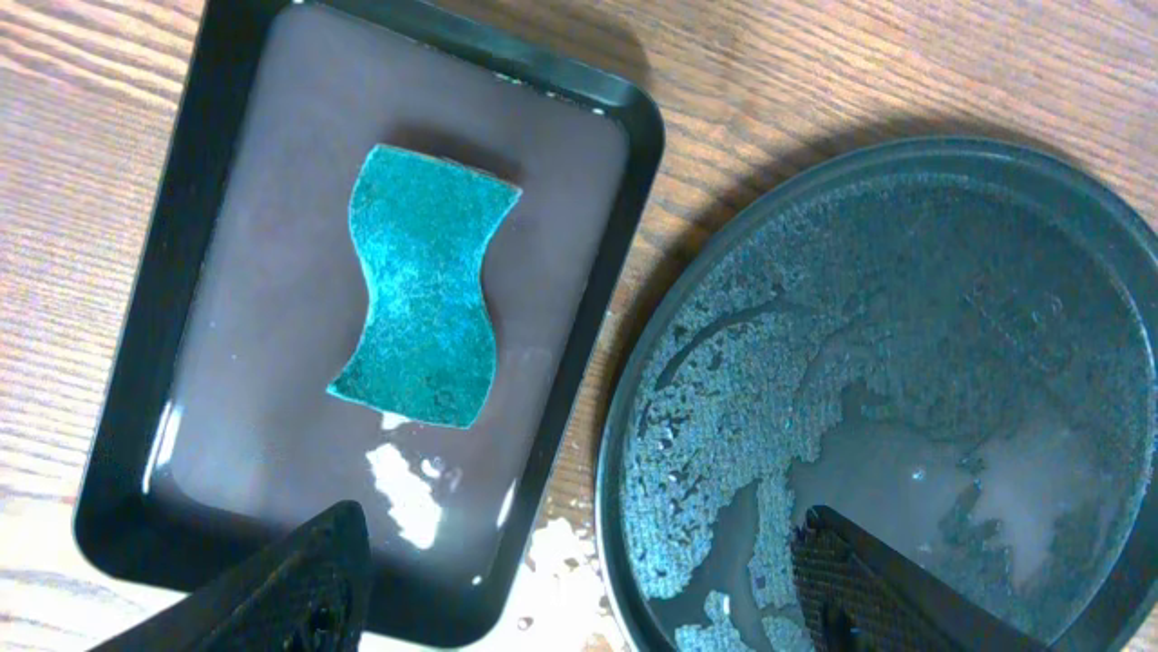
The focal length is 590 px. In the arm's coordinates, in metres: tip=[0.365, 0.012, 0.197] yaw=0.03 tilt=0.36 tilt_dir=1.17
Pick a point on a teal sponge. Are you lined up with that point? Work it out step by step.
Teal sponge: at (426, 287)
Where the gripper would land: (518, 343)
Offset right in the image ≈ -0.042 m
Offset up in the image ≈ 0.030 m
Image right, in the arm's axes = (cos(yaw), sin(yaw)) = (cos(0.03), sin(0.03)) = (1.000, 0.030)
Image up, in the arm's axes = (-sin(yaw), cos(yaw)) = (-0.030, 1.000)
Move = offset right * image right + offset up * image up = -0.042 * (1.000, 0.030) + 0.030 * (-0.030, 1.000) = (-0.043, 0.029) m
New position = tip + move = (0.365, 0.012) + (-0.043, 0.029) = (0.322, 0.041) m
Distance to move = sqrt((-0.043)^2 + 0.029^2) = 0.052 m
Lined up (within 0.02 m)? 0.052 >= 0.02, so no
